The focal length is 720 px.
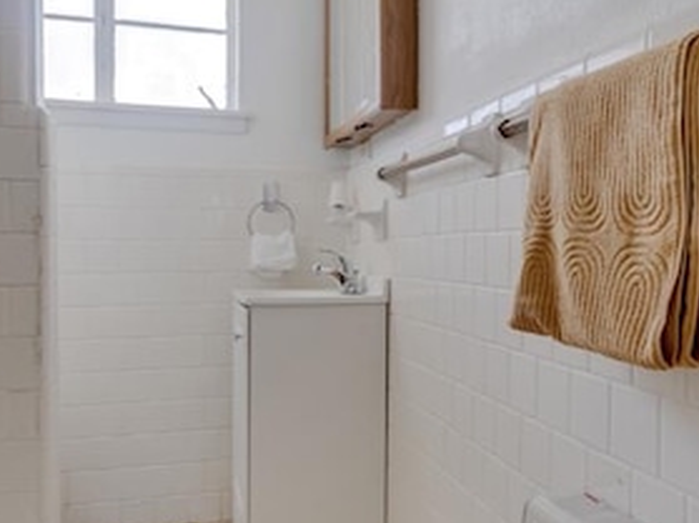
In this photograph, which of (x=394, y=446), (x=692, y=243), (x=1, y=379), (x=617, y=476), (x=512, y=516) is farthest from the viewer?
(x=394, y=446)

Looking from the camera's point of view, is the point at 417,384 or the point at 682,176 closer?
the point at 682,176

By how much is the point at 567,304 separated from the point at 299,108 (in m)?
2.03

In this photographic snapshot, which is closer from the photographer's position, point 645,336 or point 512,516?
point 645,336

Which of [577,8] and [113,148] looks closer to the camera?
[577,8]

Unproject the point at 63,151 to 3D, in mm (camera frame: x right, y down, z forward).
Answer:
(-1024, -398, 2692)

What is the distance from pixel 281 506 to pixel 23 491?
74 cm

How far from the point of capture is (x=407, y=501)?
209cm

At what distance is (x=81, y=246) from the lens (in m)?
2.69

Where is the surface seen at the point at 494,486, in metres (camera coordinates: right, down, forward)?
(0.32, 0.49, 1.53)

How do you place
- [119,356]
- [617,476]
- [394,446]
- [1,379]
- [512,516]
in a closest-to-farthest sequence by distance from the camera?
[617,476] → [512,516] → [1,379] → [394,446] → [119,356]

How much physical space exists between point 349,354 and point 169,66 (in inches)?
56.0

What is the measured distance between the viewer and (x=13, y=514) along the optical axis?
178cm

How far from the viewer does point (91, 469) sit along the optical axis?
270 cm

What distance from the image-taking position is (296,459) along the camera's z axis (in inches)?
86.9

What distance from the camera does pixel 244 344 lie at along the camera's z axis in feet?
7.32

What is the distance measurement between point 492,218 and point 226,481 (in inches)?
70.4

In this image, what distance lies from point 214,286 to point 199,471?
71cm

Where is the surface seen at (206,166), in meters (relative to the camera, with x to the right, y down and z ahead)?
(-0.53, -0.36, 2.80)

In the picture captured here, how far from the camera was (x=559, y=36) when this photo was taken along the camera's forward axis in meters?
1.30

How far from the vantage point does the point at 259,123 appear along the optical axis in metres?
2.86

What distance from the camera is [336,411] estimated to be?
2222mm

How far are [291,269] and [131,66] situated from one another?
3.28 ft
